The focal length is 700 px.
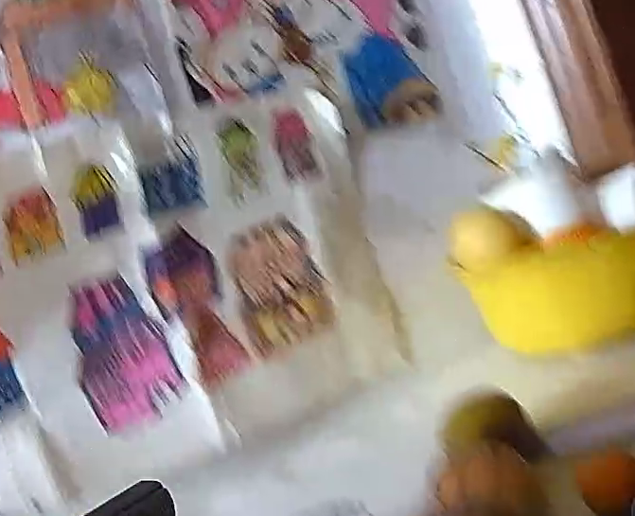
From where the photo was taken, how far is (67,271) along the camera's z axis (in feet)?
1.64

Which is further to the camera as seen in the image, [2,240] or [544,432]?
[2,240]

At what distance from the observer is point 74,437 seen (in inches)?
19.06

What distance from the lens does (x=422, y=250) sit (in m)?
0.66

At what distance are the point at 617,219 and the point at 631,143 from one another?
0.10m

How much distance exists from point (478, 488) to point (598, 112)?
47.7 centimetres

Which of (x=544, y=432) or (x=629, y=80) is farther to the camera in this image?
(x=629, y=80)

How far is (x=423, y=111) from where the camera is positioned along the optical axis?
2.225 ft

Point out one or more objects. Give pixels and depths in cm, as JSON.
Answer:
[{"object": "bowl", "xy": [575, 286], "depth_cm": 52.0}]

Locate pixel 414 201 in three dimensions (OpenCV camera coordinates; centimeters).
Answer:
(9.0, -5.3, 66.1)

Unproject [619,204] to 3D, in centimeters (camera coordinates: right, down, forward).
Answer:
(25.5, -4.8, 56.8)

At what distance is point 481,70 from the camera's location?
719mm

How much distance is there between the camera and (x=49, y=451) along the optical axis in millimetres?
471

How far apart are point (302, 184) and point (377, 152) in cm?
8.8

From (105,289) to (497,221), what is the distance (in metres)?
0.30

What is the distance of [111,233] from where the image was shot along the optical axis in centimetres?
51.8

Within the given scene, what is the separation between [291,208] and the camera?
0.60 meters

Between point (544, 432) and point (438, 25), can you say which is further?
point (438, 25)
